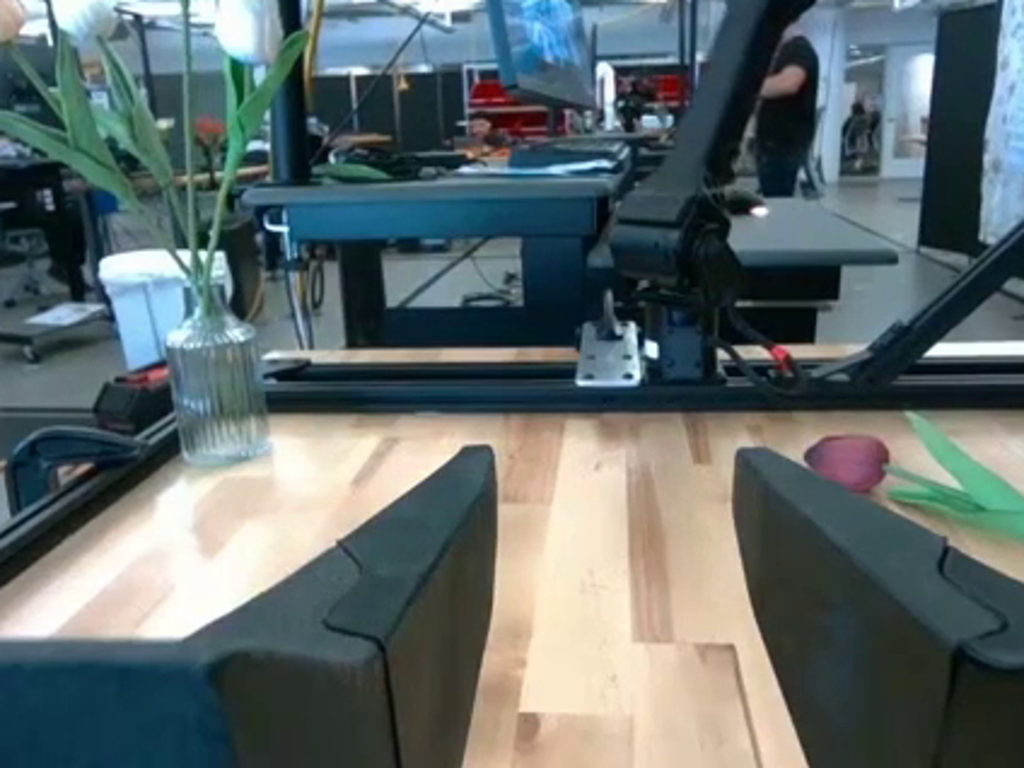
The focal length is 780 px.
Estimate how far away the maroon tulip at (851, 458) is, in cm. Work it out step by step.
True size ≈ 4.1 cm
Opposite edges: (818, 442), (885, 475)
Apparent size = √((885 − 818)² + (475 − 442)²) = 75 px
Distance from the camera = focal length × true size ÷ apparent size = 780 × 4.1 ÷ 75 = 42.6 cm
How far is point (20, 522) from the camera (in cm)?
42.8
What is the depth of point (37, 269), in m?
4.575
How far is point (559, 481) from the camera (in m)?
0.489
